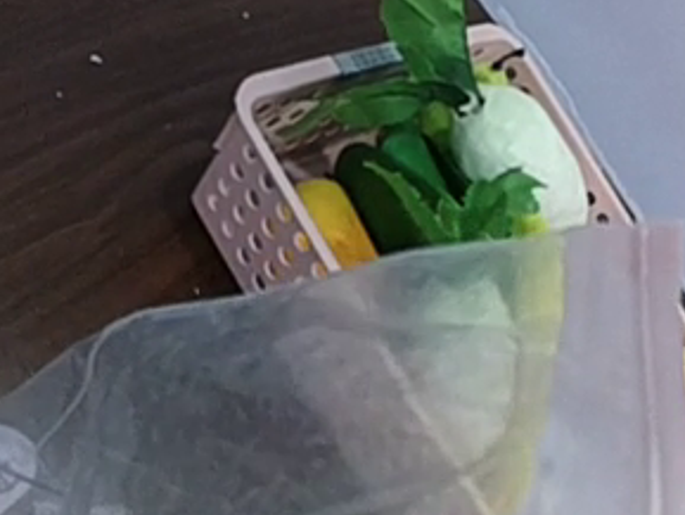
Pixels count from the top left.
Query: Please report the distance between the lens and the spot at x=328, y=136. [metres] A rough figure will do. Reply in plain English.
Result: From the viewpoint of this photo, the spot at x=328, y=136 is 0.43 metres away.
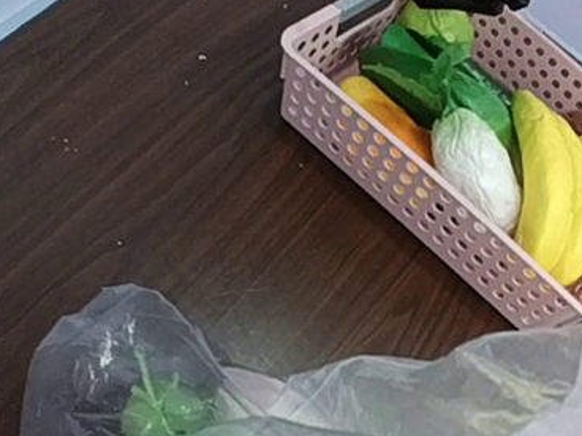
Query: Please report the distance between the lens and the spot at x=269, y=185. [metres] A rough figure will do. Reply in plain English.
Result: From the viewpoint of this photo, the spot at x=269, y=185 is 0.40 metres away.
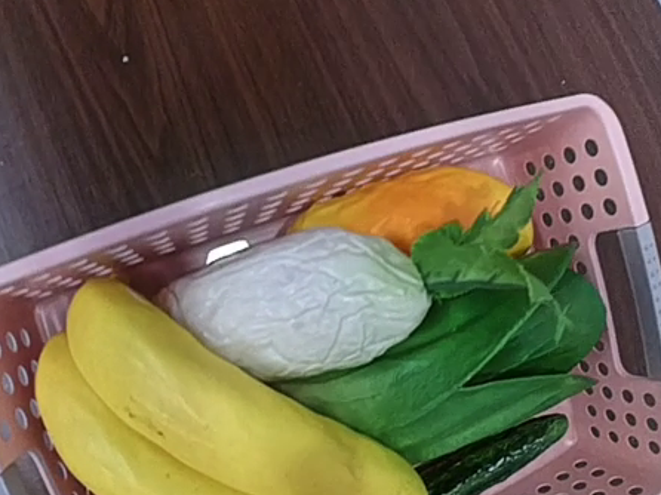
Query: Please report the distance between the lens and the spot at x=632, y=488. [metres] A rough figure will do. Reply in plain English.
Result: From the viewpoint of this photo, the spot at x=632, y=488 is 0.22 metres away.
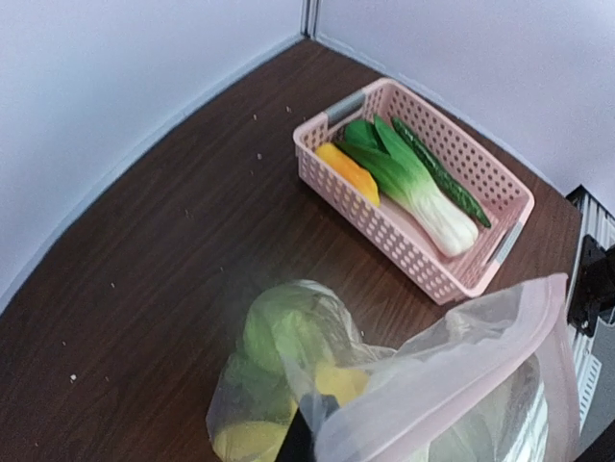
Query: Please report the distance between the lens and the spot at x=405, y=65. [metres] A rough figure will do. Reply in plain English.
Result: From the viewpoint of this photo, the spot at x=405, y=65 is 0.60 metres away.
